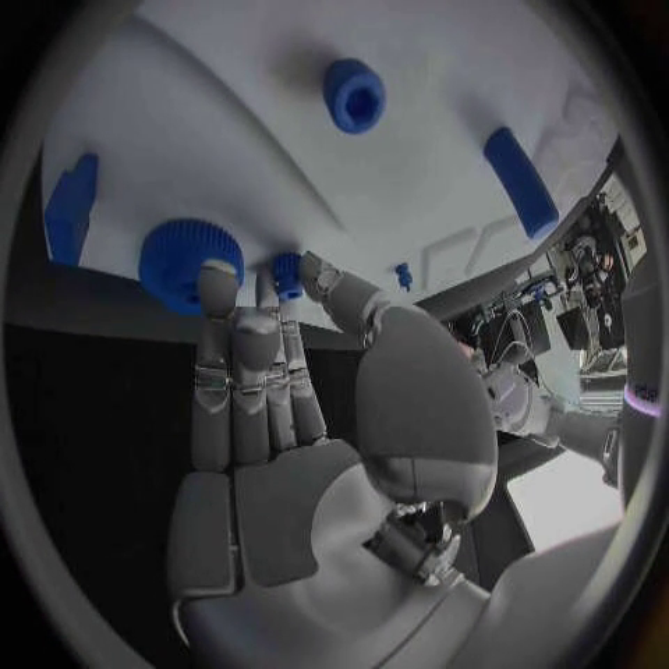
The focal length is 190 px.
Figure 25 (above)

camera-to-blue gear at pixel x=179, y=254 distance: 2.7 inches
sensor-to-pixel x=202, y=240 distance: 2.9 inches
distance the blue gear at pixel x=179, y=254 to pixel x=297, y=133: 2.7 inches
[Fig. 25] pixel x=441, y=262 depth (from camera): 6.4 inches
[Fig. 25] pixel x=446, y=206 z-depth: 3.9 inches
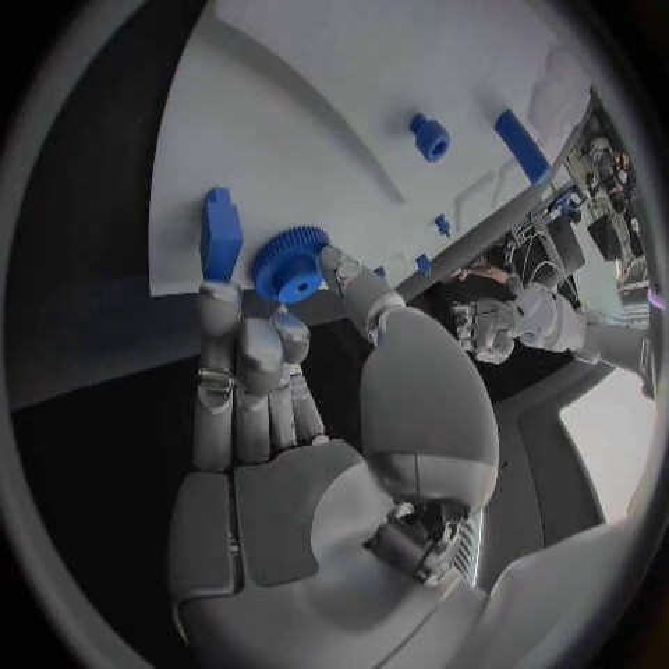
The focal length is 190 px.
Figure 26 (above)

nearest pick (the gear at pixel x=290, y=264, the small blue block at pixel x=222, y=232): the small blue block
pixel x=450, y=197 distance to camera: 5.7 inches
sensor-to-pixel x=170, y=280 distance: 3.4 inches
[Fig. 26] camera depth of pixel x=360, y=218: 5.1 inches
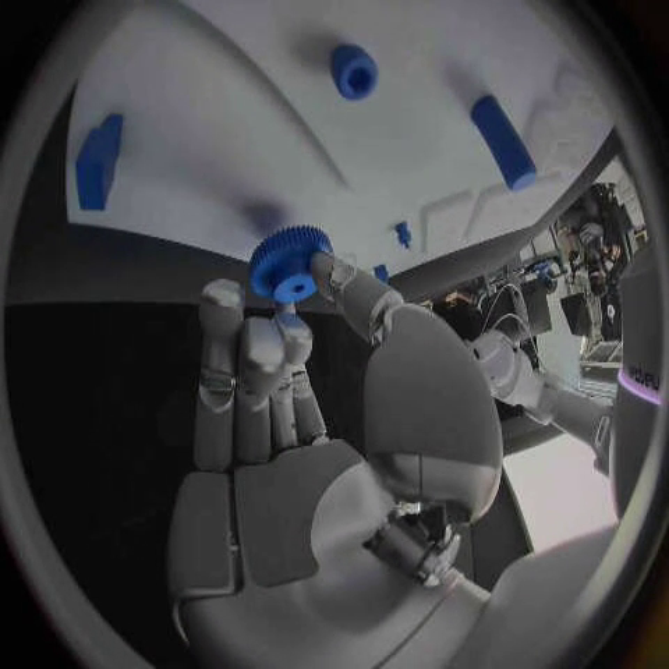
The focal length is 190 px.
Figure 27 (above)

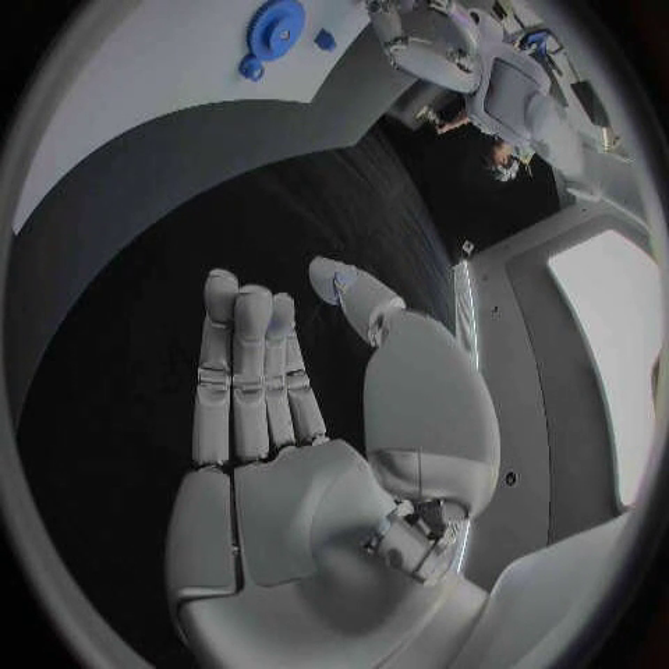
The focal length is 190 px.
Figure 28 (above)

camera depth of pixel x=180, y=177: 6.6 inches
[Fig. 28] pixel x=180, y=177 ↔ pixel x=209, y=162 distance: 1.9 inches
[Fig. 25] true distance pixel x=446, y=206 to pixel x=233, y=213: 5.0 inches
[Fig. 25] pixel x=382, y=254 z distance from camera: 5.7 inches
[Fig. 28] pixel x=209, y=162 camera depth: 7.6 inches
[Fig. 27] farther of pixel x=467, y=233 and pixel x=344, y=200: pixel x=467, y=233
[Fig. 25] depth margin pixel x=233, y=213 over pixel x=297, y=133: 1.2 inches
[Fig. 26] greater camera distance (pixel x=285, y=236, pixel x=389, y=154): pixel x=285, y=236
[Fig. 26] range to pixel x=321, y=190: 3.6 inches
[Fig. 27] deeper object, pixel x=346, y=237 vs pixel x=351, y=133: pixel x=346, y=237
